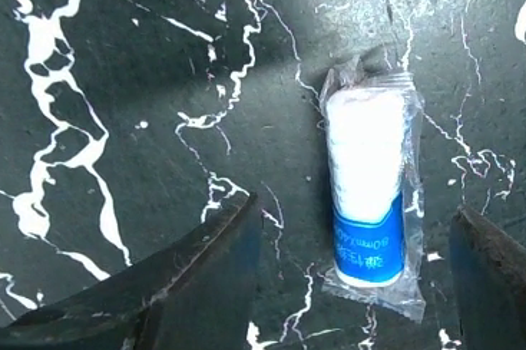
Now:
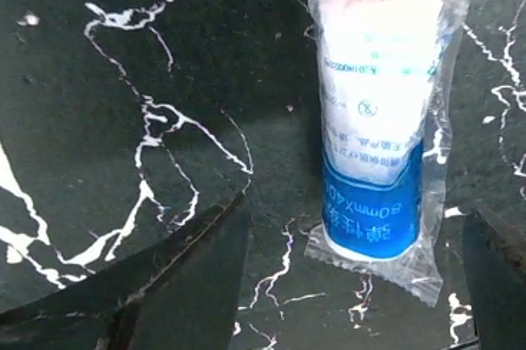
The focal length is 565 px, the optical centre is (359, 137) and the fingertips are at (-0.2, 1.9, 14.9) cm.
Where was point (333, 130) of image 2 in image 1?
[338, 187]
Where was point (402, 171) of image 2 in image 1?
[387, 213]
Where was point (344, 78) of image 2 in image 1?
[343, 149]
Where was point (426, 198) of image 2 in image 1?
[409, 241]
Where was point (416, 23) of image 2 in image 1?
[388, 114]
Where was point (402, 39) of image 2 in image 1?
[379, 124]
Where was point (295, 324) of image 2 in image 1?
out of view
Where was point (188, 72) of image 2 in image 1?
[240, 155]
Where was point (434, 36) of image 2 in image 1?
[401, 122]
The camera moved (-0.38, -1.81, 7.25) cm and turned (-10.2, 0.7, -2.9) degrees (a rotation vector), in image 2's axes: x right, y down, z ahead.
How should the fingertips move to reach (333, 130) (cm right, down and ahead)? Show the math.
In image 1: (338, 187)
Lens distortion: small
Without the rotation = (338, 187) rotated by (10.2, -0.7, 2.9) degrees = (331, 85)
Shift in y = 85 - 130 = -45 px
Pixels from centre = 85 - 137 = -52 px
Depth = (focal length × move down - pixels from centre × move ahead) / shift = (565 × (-1.81) - (-52) × 7.25) / (-45) = (-1022.65 - (-377)) / (-45) = -645.65 / (-45) = 14.3 cm
Right of the camera = (x - centre x) × depth / focal length = (333 - 359) × 14.3 / 565 = -0.7 cm
Down from the camera = (y - centre y) × depth / focal length = (130 - 137) × 14.3 / 565 = -0.2 cm
From the fingertips = (right, down, depth) - fingertips = (-0.7, -0.2, 14.3) - (-0.2, 1.9, 14.9) = (-0.5, -2.1, -0.6) cm
Would closing now pinch that exact spot? no
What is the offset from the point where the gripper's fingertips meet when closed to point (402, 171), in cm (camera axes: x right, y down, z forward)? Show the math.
In image 1: (387, 213)
Lens distortion: small
Without the rotation = (387, 213) rotated by (10.2, -0.7, 2.9) degrees = (379, 113)
Shift in y = 113 - 171 = -58 px
Pixels from centre = 113 - 137 = -24 px
Depth = (focal length × move down - pixels from centre × move ahead) / shift = (565 × (-1.81) - (-24) × 7.25) / (-58) = (-1022.65 - (-174)) / (-58) = -848.65 / (-58) = 14.6 cm
Right of the camera = (x - centre x) × depth / focal length = (402 - 359) × 14.6 / 565 = 1.1 cm
Down from the camera = (y - centre y) × depth / focal length = (171 - 137) × 14.6 / 565 = 0.9 cm
From the fingertips = (right, down, depth) - fingertips = (1.1, 0.9, 14.6) - (-0.2, 1.9, 14.9) = (1.3, -1.0, -0.3) cm
Would closing now pinch that exact spot? maybe
